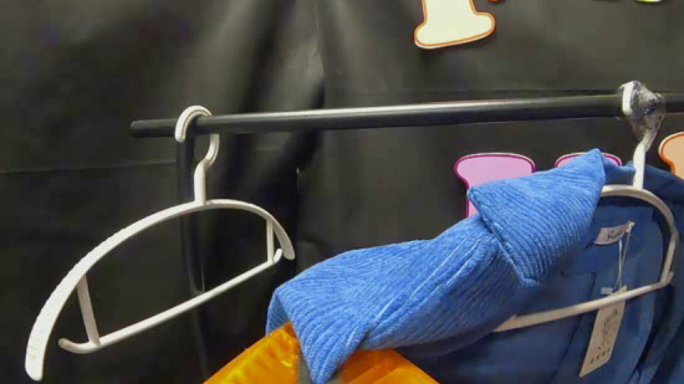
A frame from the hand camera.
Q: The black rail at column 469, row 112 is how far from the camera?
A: 0.266 m
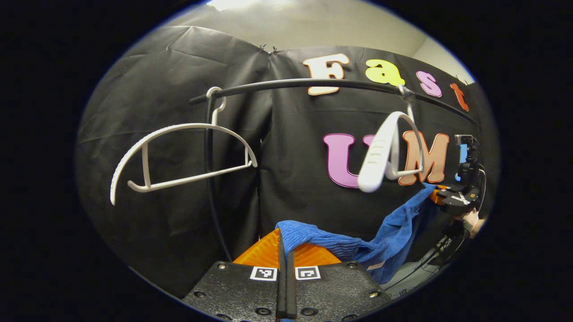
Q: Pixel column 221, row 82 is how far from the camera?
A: 0.476 m
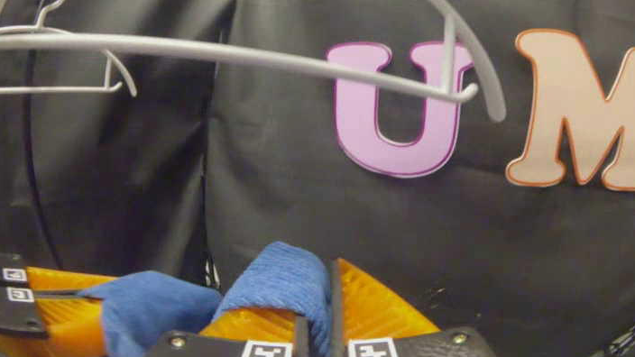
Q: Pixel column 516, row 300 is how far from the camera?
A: 0.452 m
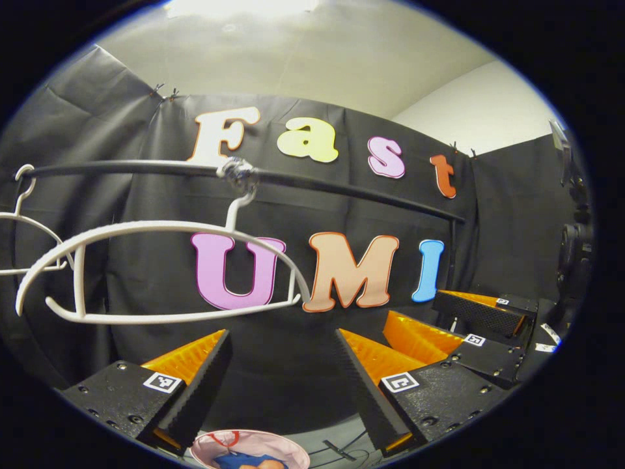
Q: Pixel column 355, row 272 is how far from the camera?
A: 0.627 m
